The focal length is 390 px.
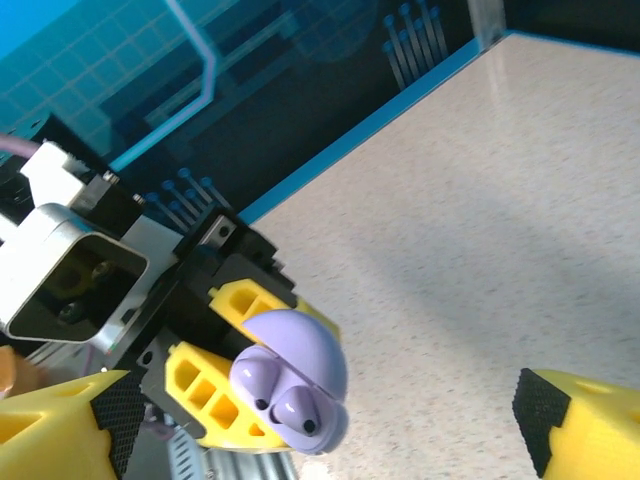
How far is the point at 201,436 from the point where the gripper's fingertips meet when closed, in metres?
0.09

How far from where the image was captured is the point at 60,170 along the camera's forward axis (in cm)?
14.7

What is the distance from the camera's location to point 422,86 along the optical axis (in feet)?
2.58

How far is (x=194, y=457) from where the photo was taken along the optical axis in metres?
0.48

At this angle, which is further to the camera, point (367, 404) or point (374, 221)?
point (374, 221)

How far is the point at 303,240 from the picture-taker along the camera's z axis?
0.65 meters

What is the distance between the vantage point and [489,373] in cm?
39.5

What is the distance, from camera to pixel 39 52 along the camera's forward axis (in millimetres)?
540

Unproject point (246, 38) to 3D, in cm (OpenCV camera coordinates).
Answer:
(-12.3, -33.8, 64.0)

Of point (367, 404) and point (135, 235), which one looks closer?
point (135, 235)

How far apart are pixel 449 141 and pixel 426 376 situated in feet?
1.27

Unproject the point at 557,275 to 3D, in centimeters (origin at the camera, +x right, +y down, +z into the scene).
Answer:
(25.8, 3.4, 42.4)

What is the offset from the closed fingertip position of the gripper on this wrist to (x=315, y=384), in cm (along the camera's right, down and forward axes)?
(-0.3, 1.3, 4.0)

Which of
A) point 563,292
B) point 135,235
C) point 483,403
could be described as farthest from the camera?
point 563,292

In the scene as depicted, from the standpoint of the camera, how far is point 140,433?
0.55m

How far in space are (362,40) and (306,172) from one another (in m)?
0.26

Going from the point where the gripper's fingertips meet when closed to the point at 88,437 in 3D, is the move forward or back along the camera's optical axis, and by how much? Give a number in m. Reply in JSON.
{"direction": "back", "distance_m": 0.020}

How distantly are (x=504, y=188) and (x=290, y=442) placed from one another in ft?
1.62

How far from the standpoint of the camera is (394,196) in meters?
0.61

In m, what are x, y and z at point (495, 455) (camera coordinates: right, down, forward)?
(0.157, 0.191, 0.350)

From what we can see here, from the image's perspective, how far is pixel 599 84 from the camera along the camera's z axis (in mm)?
566

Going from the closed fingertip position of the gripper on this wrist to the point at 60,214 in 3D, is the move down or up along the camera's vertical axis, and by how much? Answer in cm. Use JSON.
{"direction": "up", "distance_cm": 4.5}

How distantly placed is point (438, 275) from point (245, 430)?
389mm

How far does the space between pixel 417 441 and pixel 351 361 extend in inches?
4.64

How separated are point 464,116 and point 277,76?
332mm

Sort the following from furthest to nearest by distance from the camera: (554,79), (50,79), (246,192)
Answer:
(246,192) > (554,79) > (50,79)

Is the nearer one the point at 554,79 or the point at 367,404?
the point at 367,404
